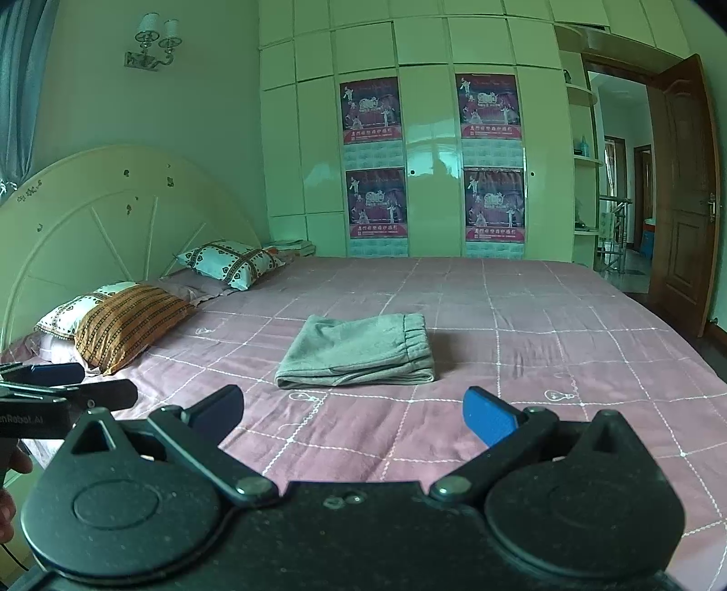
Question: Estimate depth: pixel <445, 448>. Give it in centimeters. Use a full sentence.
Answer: The z-distance from the camera to pixel <445, 448> is 41.0 centimeters.

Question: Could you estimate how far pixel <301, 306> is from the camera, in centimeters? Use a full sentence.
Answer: The estimated depth of pixel <301, 306> from the camera is 100.5 centimeters.

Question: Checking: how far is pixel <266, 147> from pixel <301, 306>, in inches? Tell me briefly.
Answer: Straight-line distance, pixel <266, 147> to pixel <301, 306>: 65.7 inches.

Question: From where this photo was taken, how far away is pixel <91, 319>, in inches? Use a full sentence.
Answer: The distance between the lens and pixel <91, 319> is 27.3 inches.

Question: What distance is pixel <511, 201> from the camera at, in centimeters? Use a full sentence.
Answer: Looking through the camera, pixel <511, 201> is about 184.2 centimeters away.

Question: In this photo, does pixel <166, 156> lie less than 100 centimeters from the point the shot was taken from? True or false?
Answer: False

